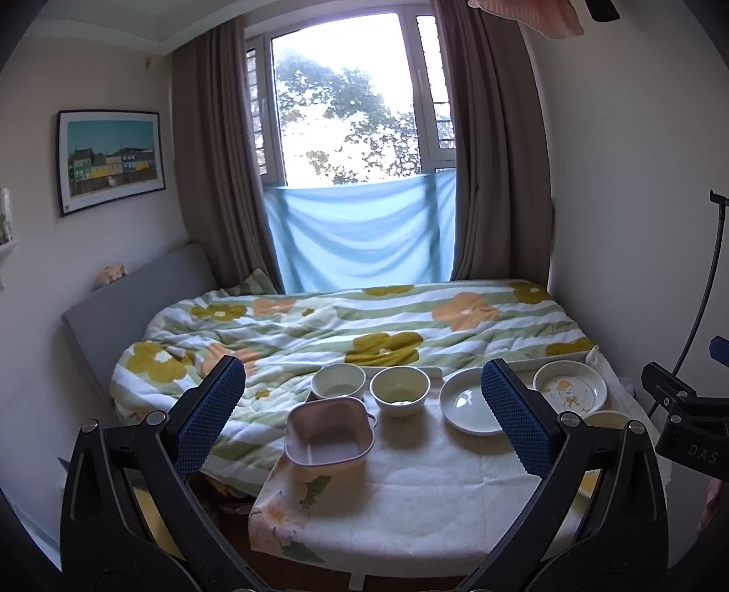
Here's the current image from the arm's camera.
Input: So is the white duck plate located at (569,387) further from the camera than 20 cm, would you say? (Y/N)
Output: Y
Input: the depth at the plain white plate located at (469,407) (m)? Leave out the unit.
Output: 0.483
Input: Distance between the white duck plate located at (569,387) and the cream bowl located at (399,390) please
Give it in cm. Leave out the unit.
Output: 37.8
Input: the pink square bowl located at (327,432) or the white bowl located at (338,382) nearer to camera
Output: pink square bowl
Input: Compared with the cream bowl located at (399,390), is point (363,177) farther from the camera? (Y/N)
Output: Y
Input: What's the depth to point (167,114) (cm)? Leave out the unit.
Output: 119.7
